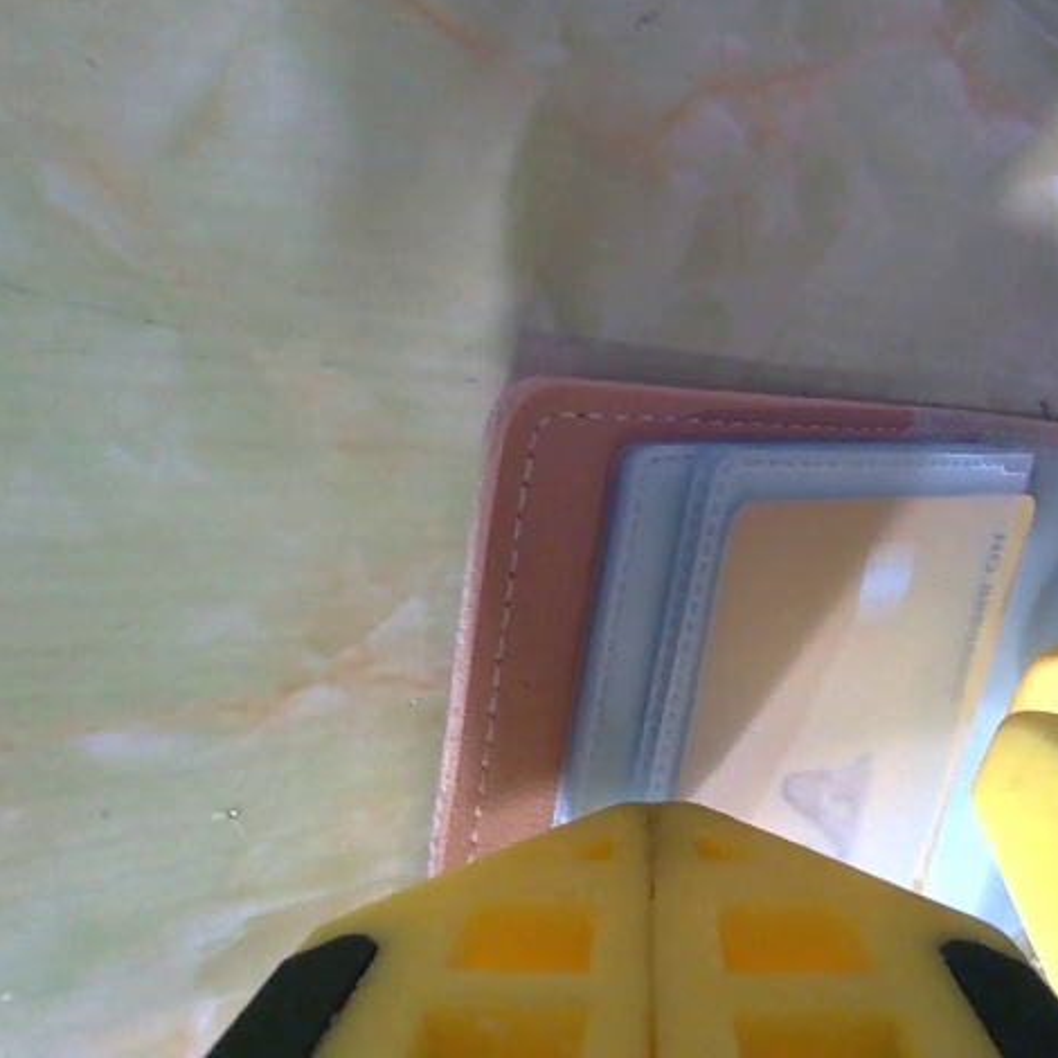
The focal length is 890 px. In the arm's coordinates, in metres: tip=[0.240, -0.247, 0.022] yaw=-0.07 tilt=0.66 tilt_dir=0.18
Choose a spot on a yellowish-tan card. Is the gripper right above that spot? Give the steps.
Yellowish-tan card: pixel (856, 608)
Going straight down, the gripper lands at: (643, 784)
Gap right in the picture ≈ 0.031 m
Gap up in the picture ≈ 0.013 m
Picture right, in the arm's axes = (cos(yaw), sin(yaw)) = (cos(-0.07), sin(-0.07)) = (0.998, -0.070)
Picture up, in the arm's axes = (-sin(yaw), cos(yaw)) = (0.070, 0.998)
Move = gap right × picture right + gap up × picture up = 0.031 × (0.998, -0.070) + 0.013 × (0.070, 0.998) = (0.032, 0.011) m
Goal = tip + move = (0.240, -0.247) + (0.032, 0.011) = (0.272, -0.236) m
Distance to move = √(0.032² + 0.011²) = 0.034 m
Lined up (within 0.02 m)? 0.034 ≥ 0.02, so no
